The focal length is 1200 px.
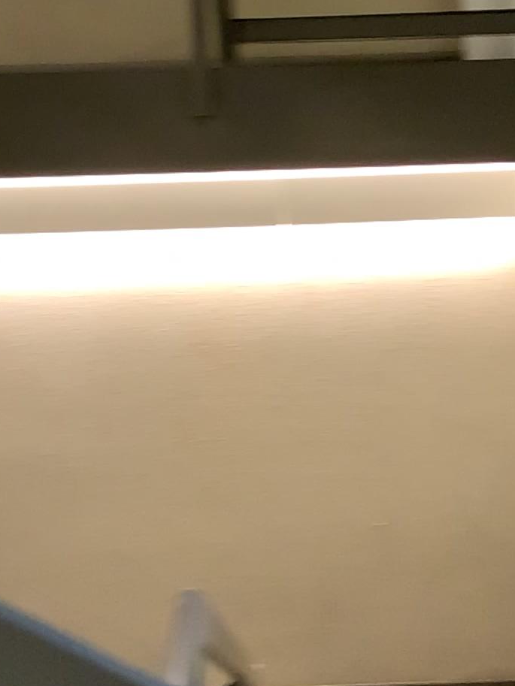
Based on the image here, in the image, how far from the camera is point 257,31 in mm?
3946

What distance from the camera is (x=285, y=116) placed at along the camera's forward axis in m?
4.08

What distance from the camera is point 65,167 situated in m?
4.03

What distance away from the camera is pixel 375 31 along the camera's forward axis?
3.95m

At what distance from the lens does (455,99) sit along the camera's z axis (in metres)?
4.06
